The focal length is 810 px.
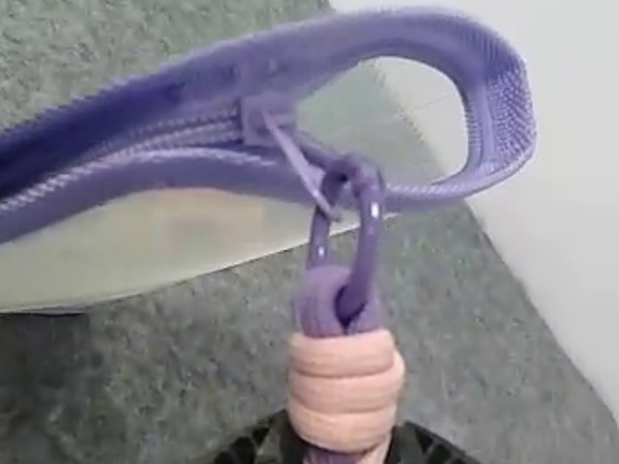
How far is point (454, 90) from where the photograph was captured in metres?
0.53

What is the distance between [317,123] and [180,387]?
0.20 metres

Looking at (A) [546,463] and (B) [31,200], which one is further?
(A) [546,463]

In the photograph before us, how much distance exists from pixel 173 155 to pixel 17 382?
192 millimetres

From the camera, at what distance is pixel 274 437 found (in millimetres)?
125

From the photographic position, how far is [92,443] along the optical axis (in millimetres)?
316

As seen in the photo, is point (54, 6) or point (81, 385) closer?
point (81, 385)

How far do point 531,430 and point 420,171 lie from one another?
7.00 inches

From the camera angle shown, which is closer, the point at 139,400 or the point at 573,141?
the point at 139,400

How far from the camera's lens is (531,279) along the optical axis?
535mm

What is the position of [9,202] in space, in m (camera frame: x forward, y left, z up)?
(0.162, 0.056, 0.005)

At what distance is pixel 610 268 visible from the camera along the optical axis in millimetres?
502

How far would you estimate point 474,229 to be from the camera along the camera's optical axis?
0.53m

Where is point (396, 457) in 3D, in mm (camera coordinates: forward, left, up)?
(124, -13, -35)

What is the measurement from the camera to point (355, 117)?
1.673 ft

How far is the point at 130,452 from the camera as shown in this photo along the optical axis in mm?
323

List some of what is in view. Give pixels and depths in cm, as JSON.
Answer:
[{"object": "slider", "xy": [283, 135], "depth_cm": 15.6}]
